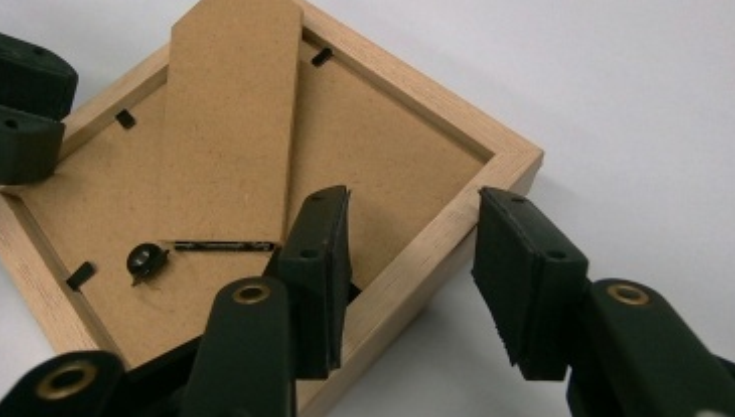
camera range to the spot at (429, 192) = 10.6 cm
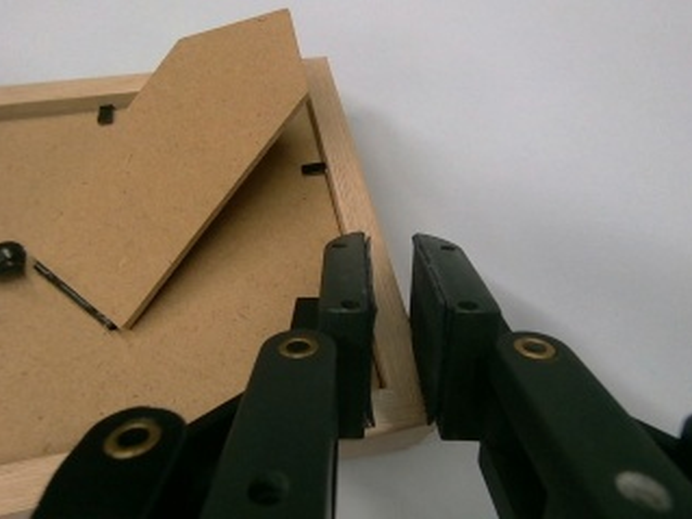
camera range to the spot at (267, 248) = 11.4 cm
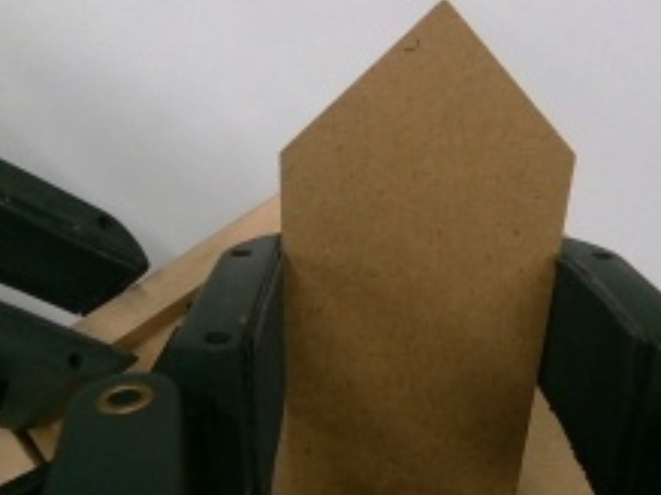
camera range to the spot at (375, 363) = 9.2 cm
